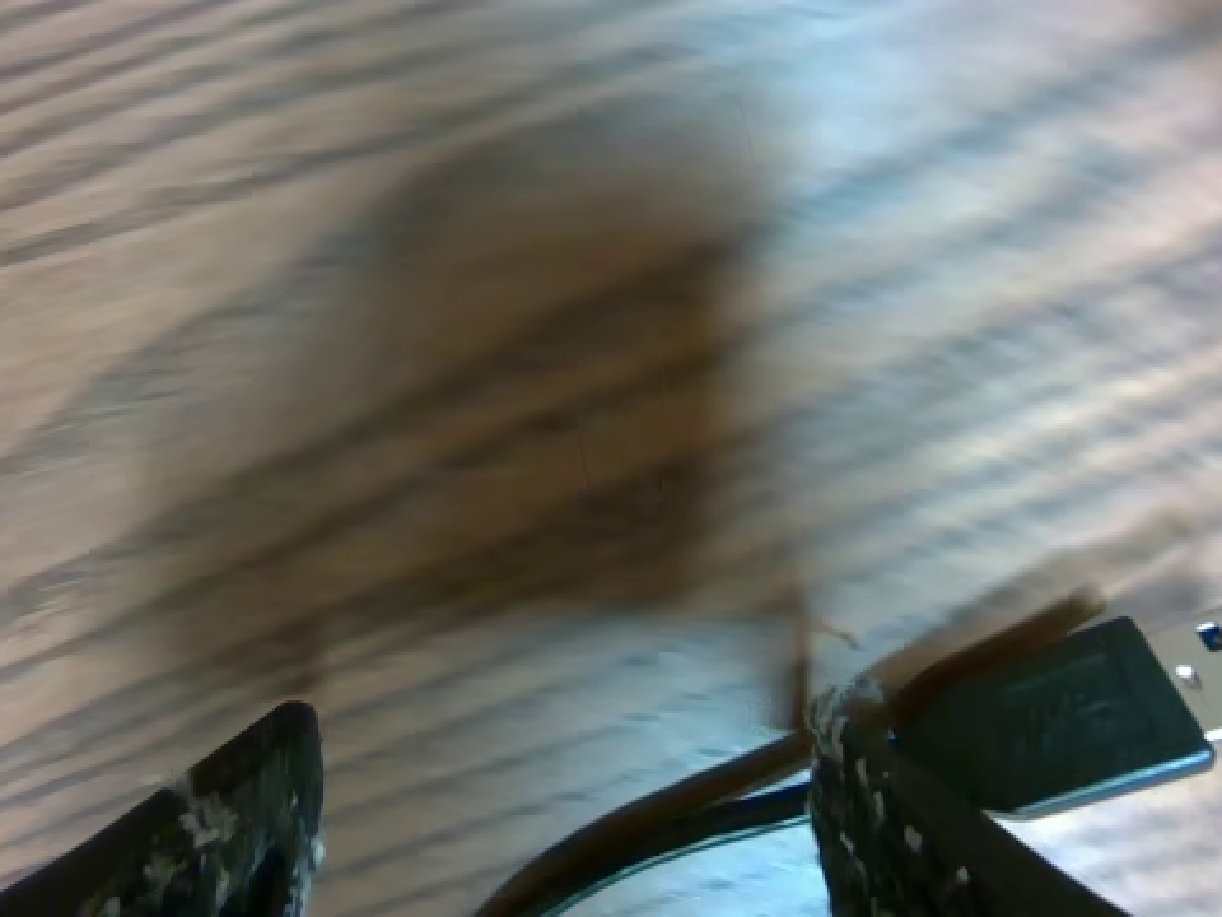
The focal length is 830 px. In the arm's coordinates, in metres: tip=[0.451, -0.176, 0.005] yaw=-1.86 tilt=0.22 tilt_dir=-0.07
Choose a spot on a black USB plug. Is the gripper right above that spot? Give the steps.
Black USB plug: pixel (1095, 717)
Where the gripper would land: (577, 708)
Gap right in the picture ≈ 0.060 m
Gap up in the picture ≈ 0.004 m
Picture right, in the arm's axes = (cos(yaw), sin(yaw)) = (cos(-1.86), sin(-1.86)) = (-0.285, -0.958)
Picture up, in the arm's axes = (-sin(yaw), cos(yaw)) = (0.958, -0.285)
Move = gap right * picture right + gap up * picture up = 0.060 * (-0.285, -0.958) + 0.004 * (0.958, -0.285) = (-0.013, -0.059) m
Target = tip + move = (0.451, -0.176) + (-0.013, -0.059) = (0.438, -0.235) m
Length of the move = sqrt((-0.013)^2 + (-0.059)^2) = 0.060 m
Lined up (within 0.02 m)? 0.060 >= 0.02, so no
